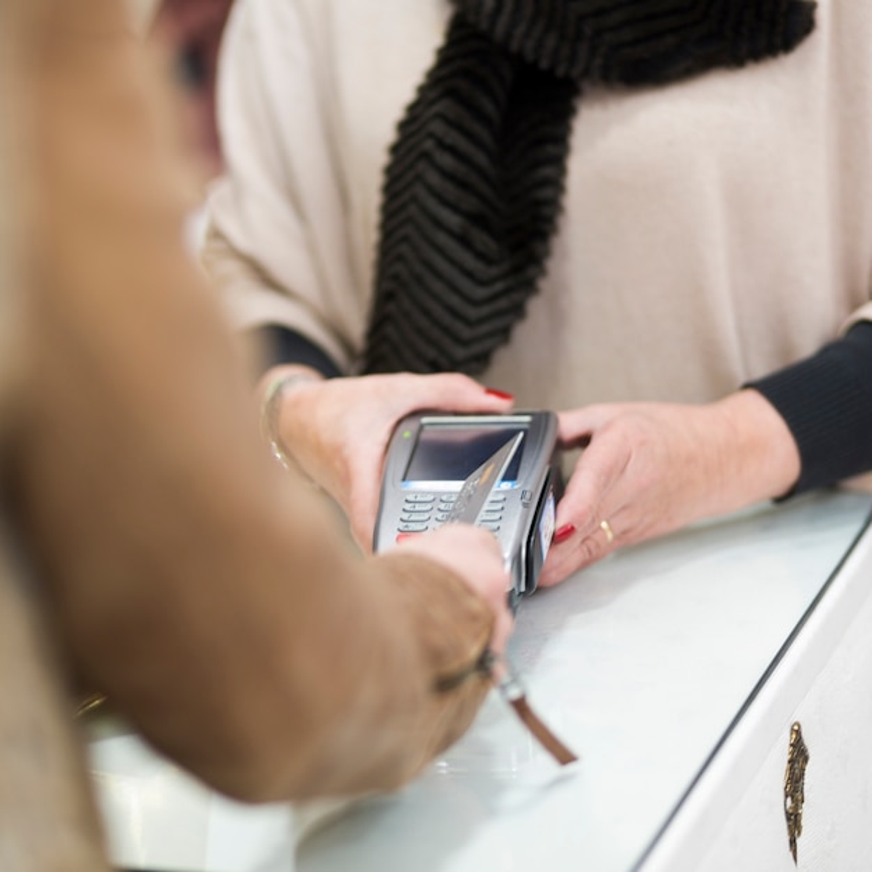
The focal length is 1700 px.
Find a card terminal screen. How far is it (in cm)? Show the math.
Pixel: (458, 453)
Edges: (408, 463), (524, 440)
Span in pixels = √((524 - 408)² + (463 - 440)²) = 118 px
True span ≈ 6.3 cm
Distance from the camera = focal length × true span / span in pixels = 1700 × 6.3 / 118 = 90.8 cm
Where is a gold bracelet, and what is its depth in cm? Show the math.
Pixel: (273, 415)
Edges: (275, 457), (284, 375)
Span in pixels = √((284 - 275)² + (457 - 375)²) = 82 px
True span ≈ 5.1 cm
Distance from the camera = focal length × true span / span in pixels = 1700 × 5.1 / 82 = 105.7 cm
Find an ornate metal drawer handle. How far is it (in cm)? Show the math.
Pixel: (794, 786)
Edges: (793, 860), (797, 722)
Span in pixels = √((797 - 793)² + (860 - 722)²) = 138 px
True span ≈ 6.9 cm
Distance from the camera = focal length × true span / span in pixels = 1700 × 6.9 / 138 = 85.0 cm
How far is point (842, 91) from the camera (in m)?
1.01
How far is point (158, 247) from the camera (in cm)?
56.7
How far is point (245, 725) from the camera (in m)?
0.59
